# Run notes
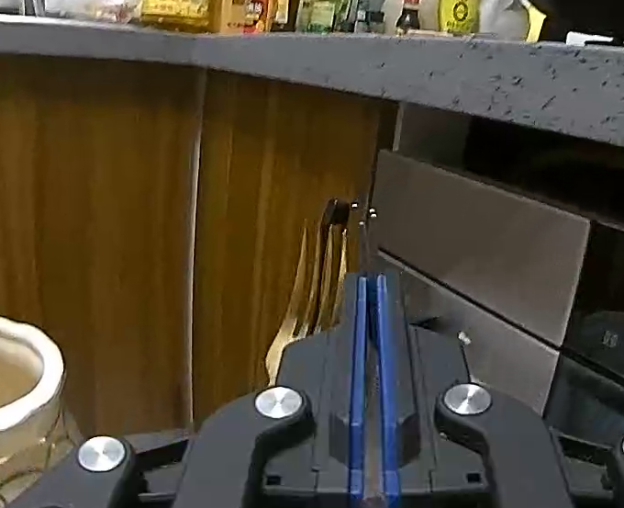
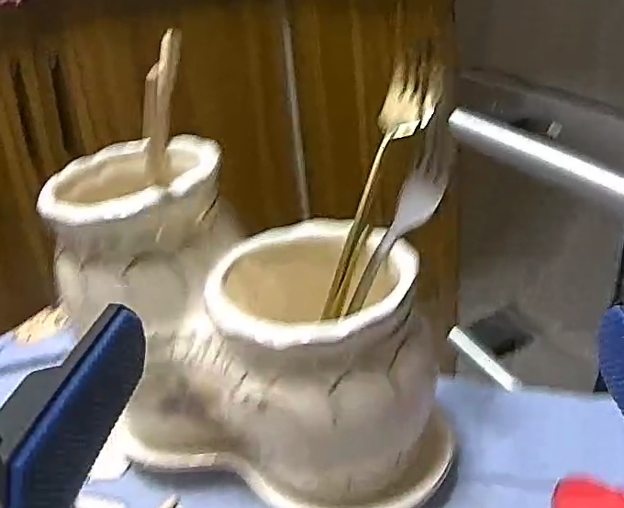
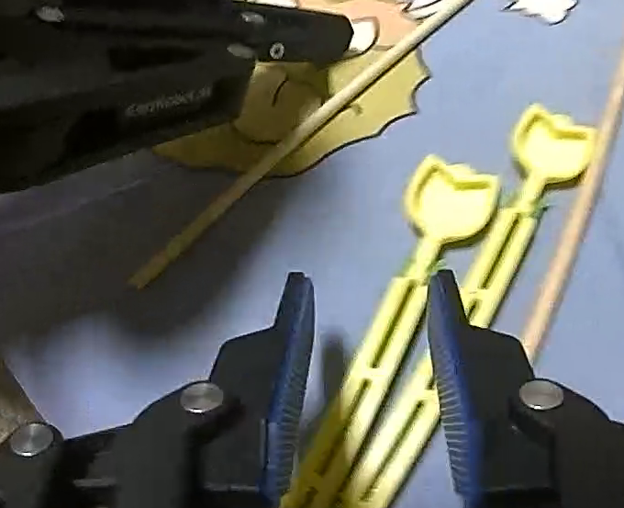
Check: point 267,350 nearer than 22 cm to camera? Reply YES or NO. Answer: YES
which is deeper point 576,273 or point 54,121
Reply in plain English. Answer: Point 576,273 is the more distant one.
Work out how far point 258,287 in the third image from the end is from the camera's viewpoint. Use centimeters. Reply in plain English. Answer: I'd say 66.5 cm.
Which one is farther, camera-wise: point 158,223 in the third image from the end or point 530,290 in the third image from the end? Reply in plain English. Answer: The more distant is point 158,223 in the third image from the end.
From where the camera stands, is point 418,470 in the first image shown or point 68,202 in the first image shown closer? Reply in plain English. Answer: Point 418,470 in the first image shown is closer.
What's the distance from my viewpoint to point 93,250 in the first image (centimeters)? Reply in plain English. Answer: Roughly 83.3 cm.
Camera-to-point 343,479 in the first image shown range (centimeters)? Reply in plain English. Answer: Somewhere near 7.6 cm.
